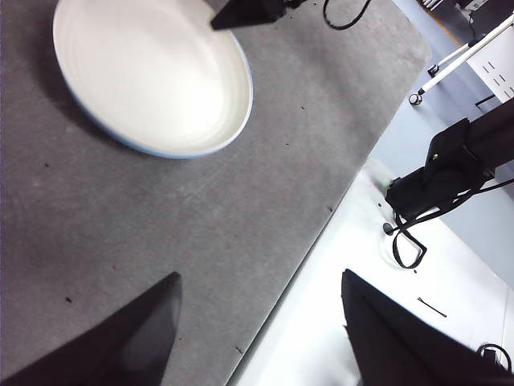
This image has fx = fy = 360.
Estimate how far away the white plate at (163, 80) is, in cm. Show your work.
Actual size ≈ 21.2 cm
Edges: (65, 79), (250, 79)
Size in pixels = 250 − 65 = 185 px
Distance = focal length × actual size ÷ size in pixels = 360 × 21.2 ÷ 185 = 41.3 cm
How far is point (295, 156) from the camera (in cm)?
49.5
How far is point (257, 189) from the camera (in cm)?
43.9
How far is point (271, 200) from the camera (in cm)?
44.4
